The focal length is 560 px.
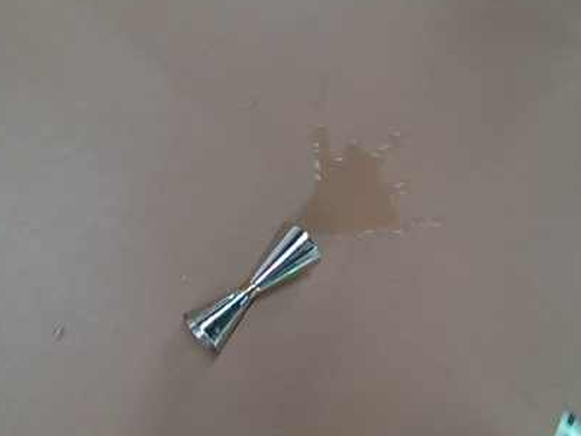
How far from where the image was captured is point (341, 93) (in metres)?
0.563

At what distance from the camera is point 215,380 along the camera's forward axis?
45.1 centimetres

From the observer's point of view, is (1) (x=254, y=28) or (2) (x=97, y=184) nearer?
(2) (x=97, y=184)

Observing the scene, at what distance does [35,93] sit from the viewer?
1.469ft

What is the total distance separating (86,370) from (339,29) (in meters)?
0.402

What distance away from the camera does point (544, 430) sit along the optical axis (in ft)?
1.858

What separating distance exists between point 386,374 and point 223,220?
0.205 m

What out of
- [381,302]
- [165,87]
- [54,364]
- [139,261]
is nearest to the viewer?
[54,364]

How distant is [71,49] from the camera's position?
1.533 feet

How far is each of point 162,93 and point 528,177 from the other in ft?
1.349

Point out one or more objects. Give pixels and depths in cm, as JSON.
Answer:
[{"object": "jigger", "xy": [252, 288], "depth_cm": 48.1}]

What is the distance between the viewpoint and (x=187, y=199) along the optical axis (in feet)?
1.565

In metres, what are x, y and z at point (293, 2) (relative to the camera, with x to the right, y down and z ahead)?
(0.003, -0.212, 0.564)

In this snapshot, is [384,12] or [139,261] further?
[384,12]

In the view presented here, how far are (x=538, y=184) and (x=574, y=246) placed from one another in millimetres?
83

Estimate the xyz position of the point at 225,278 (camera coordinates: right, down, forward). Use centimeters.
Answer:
(-5.5, 5.2, 47.4)

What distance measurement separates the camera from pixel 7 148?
16.95 inches

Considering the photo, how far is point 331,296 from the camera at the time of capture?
0.509 meters
